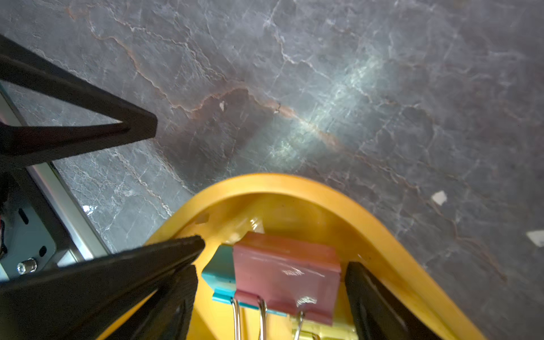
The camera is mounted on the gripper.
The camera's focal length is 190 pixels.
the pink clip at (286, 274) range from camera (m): 0.093
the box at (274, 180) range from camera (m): 0.063
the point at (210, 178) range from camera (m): 0.140
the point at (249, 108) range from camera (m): 0.132
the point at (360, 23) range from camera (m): 0.115
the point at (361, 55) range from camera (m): 0.116
